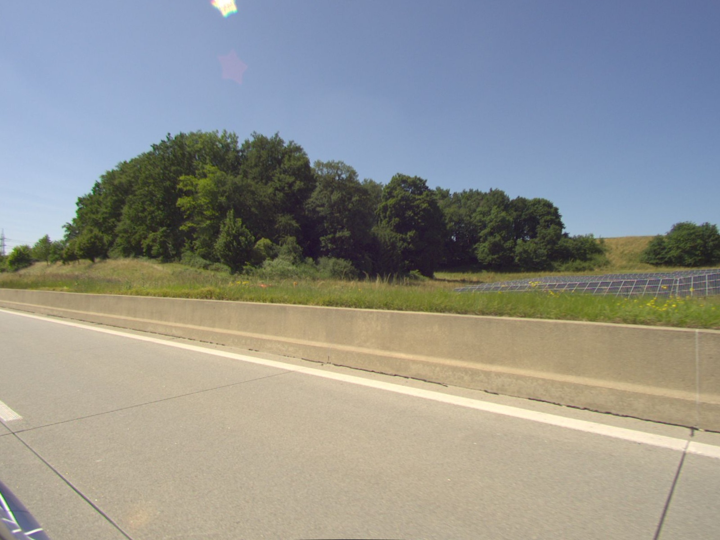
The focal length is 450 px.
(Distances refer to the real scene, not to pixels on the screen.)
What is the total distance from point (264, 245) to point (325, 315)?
73.3 meters

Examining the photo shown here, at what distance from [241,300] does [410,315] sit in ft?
14.7

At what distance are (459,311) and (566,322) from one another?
59.8 inches

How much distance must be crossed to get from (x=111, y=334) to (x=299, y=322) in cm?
629

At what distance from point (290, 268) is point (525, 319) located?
70698 mm

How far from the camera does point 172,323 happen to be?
11.1 metres

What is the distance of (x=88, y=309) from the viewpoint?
14994 millimetres

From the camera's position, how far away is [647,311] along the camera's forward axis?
4.99m

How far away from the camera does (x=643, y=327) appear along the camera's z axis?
4.76m

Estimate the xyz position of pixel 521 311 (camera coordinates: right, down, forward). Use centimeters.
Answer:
(209, 52, 585)

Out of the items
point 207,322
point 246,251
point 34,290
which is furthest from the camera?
point 246,251

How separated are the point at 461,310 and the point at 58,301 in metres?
17.0

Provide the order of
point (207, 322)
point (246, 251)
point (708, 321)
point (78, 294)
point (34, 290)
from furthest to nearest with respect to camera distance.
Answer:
point (246, 251) > point (34, 290) > point (78, 294) > point (207, 322) > point (708, 321)

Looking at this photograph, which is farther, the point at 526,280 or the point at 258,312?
the point at 258,312

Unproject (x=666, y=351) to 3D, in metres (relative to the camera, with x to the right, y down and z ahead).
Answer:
(3.09, 0.80, 4.58)

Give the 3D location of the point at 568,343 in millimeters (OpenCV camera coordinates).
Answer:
(2378, 814, 5156)

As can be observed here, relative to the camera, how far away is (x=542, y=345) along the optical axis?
534 centimetres

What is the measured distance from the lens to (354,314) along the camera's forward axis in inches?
287

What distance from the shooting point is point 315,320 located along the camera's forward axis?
7.86m

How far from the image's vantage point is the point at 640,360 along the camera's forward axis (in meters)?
4.73

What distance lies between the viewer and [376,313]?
7.02 meters

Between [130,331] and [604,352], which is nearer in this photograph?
[604,352]

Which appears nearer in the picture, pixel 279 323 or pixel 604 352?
pixel 604 352
